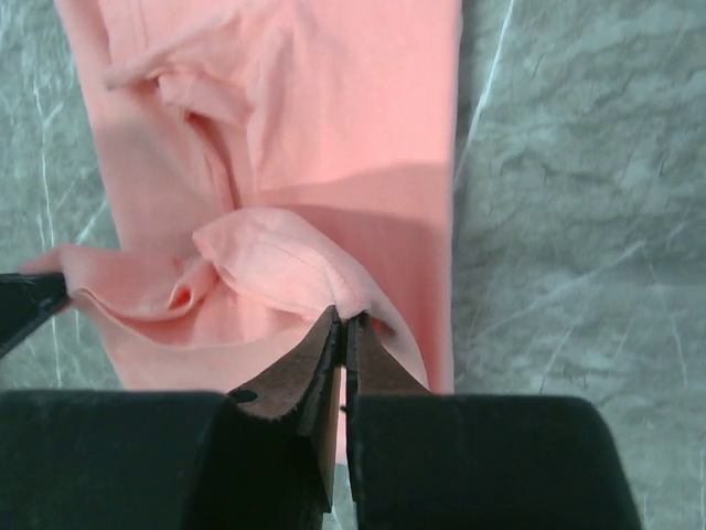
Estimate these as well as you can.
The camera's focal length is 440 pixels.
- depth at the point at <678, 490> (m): 0.20
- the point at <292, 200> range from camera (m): 0.23
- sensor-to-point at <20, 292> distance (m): 0.20
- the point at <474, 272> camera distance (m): 0.21
